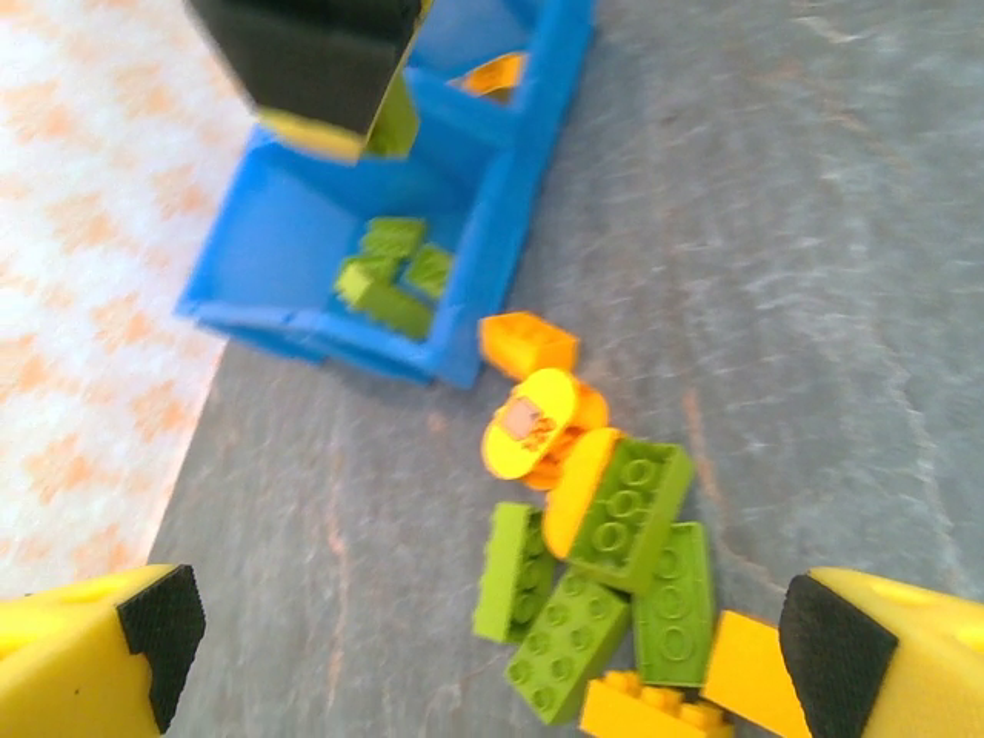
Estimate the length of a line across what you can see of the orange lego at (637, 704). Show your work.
Real size: about 4.8 cm
Endpoints: (585, 704), (709, 704)
Apparent size = 709 - 585 = 124 px
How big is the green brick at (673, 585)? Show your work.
Real size: about 6.4 cm
Endpoints: (673, 525), (673, 684)
Apparent size = 684 - 525 = 159 px
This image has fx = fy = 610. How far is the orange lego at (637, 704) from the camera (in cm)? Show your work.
Distance = focal length * real size / apparent size = 610 * 4.8 / 124 = 23.6 cm
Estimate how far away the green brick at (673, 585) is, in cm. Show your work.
Distance = focal length * real size / apparent size = 610 * 6.4 / 159 = 24.6 cm
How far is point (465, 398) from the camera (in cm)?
38.8
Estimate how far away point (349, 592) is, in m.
0.393
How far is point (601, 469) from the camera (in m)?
0.276
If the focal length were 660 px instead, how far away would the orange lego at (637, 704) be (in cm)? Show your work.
Distance = focal length * real size / apparent size = 660 * 4.8 / 124 = 25.5 cm
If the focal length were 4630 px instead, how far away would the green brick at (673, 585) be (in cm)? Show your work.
Distance = focal length * real size / apparent size = 4630 * 6.4 / 159 = 186.4 cm
